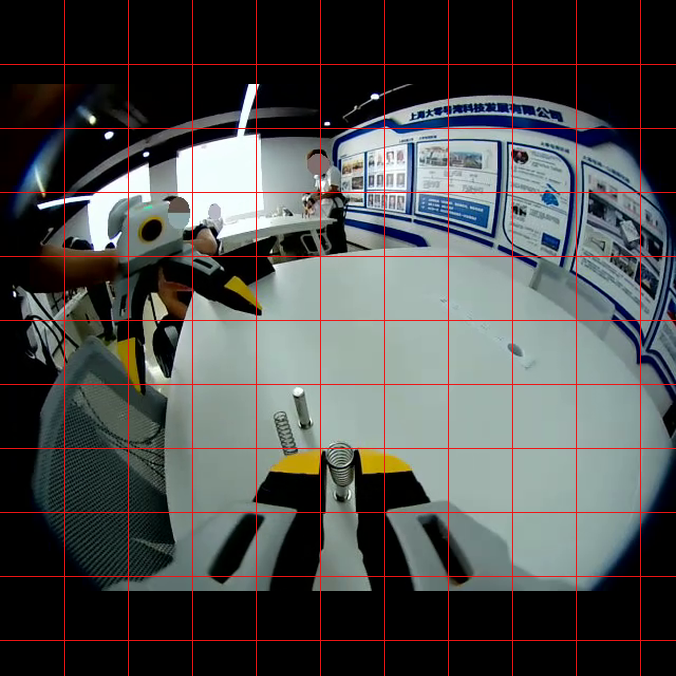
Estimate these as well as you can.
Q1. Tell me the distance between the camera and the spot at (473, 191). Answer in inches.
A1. 60.7 in

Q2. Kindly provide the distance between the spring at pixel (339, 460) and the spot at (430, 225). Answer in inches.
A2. 112.0 in

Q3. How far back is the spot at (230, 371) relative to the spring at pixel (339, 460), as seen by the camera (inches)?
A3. 7.9 in

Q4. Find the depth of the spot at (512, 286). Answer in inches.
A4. 25.3 in

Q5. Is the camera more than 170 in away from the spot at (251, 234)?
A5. No

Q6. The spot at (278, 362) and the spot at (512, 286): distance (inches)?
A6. 33.0 in

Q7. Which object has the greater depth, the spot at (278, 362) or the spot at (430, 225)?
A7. The spot at (430, 225)

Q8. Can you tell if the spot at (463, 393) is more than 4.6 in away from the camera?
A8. Yes

